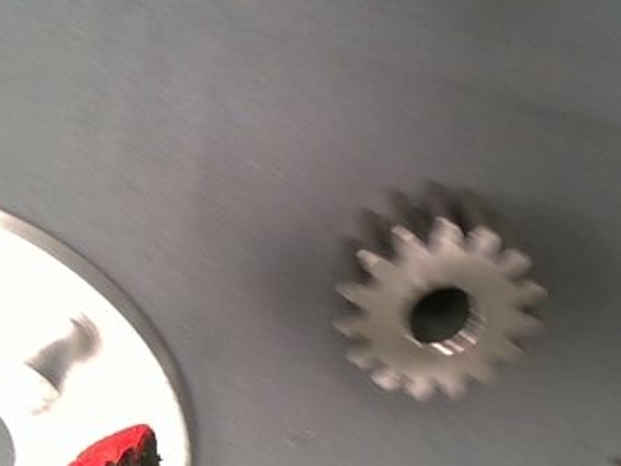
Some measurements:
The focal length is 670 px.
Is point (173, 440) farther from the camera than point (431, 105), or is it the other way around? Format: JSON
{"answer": "point (173, 440)"}
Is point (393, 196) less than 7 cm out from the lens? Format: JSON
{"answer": false}
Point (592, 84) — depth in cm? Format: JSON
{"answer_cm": 15}
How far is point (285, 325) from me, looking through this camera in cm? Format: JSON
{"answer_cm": 17}
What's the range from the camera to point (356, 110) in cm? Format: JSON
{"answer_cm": 15}
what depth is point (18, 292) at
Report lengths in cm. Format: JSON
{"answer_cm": 16}
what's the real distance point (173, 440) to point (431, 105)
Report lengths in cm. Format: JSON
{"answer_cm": 11}
